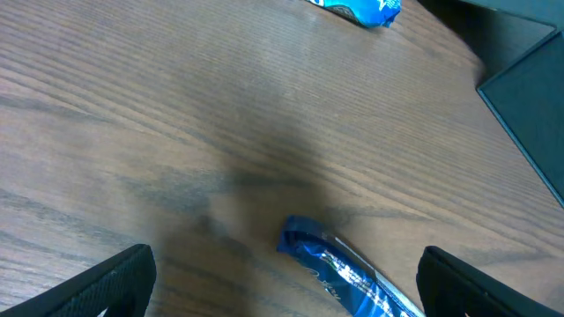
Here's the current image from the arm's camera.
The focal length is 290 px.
Give the lateral move that would center the gripper on the blue packet at column 352, row 282.
Options: 4 centimeters to the left | 4 centimeters to the right
Answer:
4 centimeters to the right
As viewed from the wrist camera, by how much is the blue packet at column 352, row 282 above or below the gripper's line?
Options: 7 centimeters up | 7 centimeters down
Answer:
7 centimeters down
Give the along-axis distance from the fingertip plane to the blue packet at column 352, row 282.
Options: 5 centimeters | 2 centimeters
Answer:
5 centimeters
